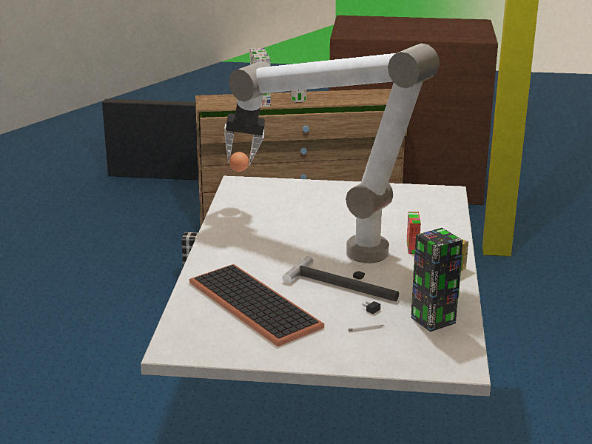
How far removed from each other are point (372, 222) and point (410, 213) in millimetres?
139

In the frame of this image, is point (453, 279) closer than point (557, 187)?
Yes

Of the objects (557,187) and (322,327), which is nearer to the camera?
(322,327)

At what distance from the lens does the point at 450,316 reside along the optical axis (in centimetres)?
221.9

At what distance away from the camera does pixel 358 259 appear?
249.9 cm

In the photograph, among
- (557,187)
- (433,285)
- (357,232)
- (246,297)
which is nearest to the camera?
(433,285)

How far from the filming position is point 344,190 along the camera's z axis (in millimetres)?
2914

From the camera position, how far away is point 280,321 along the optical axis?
7.255ft

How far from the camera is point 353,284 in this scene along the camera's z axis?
7.741 feet

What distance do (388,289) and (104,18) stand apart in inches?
161.82

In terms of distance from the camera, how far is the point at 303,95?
4.171m

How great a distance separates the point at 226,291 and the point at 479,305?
0.590 metres

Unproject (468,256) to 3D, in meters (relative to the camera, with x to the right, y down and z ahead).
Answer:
(0.439, 0.088, 2.537)

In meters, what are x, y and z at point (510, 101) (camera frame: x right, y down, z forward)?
(0.856, -0.479, 3.956)

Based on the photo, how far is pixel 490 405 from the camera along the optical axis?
328.3 cm

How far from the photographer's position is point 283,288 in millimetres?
2383

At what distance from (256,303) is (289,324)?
0.119 meters
